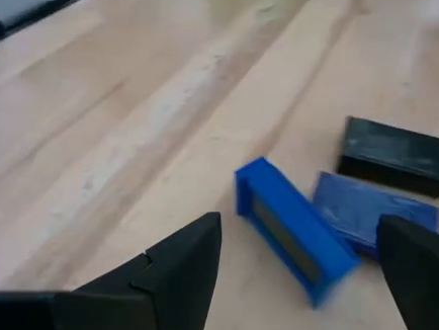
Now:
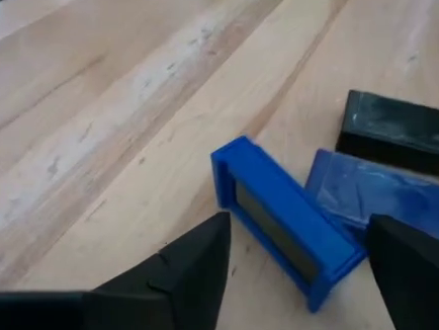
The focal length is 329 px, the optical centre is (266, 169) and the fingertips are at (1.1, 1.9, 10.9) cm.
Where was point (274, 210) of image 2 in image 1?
[286, 223]
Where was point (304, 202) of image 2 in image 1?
[312, 217]
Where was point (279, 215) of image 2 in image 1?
[290, 227]
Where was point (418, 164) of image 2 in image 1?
[407, 184]
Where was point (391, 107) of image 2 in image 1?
[384, 133]
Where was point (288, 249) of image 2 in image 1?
[297, 258]
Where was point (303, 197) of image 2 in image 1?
[311, 213]
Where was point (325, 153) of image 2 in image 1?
[328, 175]
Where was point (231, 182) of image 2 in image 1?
[249, 198]
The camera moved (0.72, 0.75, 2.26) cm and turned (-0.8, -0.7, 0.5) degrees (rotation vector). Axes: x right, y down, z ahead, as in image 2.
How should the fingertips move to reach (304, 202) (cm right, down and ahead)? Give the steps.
Match in image 1: (312, 217)
Lens distortion: small
Corrected for the turn = (312, 217) rotated by (0.8, 0.7, -0.5) degrees = (316, 212)
Shift in x = 316 − 304 = 12 px
Pixels from centre = 316 − 266 = 50 px
Depth = (focal length × move right − pixels from centre × move ahead) ÷ shift = (329 × 0.72 − 50 × 2.26) ÷ 12 = (236.88 − 113) ÷ 12 = 123.88 ÷ 12 = 10.3 cm
Right of the camera = (x − centre x) × depth ÷ focal length = (304 − 266) × 10.3 ÷ 329 = 1.2 cm
Down from the camera = (y − centre y) × depth ÷ focal length = (202 − 169) × 10.3 ÷ 329 = 1.0 cm
Offset = (right, down, depth) − fingertips = (1.2, 1.0, 10.3) − (1.1, 1.9, 10.9) = (0.1, -0.9, -0.6) cm
Would closing now pinch that exact spot? yes
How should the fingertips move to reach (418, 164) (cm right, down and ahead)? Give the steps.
Match in image 1: (407, 184)
Lens distortion: small
Corrected for the turn = (407, 184) rotated by (0.8, 0.7, -0.5) degrees = (412, 178)
Shift in y = 178 − 164 = 14 px
Pixels from centre = 178 − 169 = 9 px
Depth = (focal length × move down − pixels from centre × move ahead) ÷ shift = (329 × 0.75 − 9 × 2.26) ÷ 14 = (246.75 − 20.34) ÷ 14 = 226.41 ÷ 14 = 16.2 cm
Right of the camera = (x − centre x) × depth ÷ focal length = (418 − 266) × 16.2 ÷ 329 = 7.5 cm
Down from the camera = (y − centre y) × depth ÷ focal length = (164 − 169) × 16.2 ÷ 329 = -0.2 cm
Offset = (right, down, depth) − fingertips = (7.5, -0.2, 16.2) − (1.1, 1.9, 10.9) = (6.4, -2.1, 5.3) cm
Would closing now pinch that exact spot? no
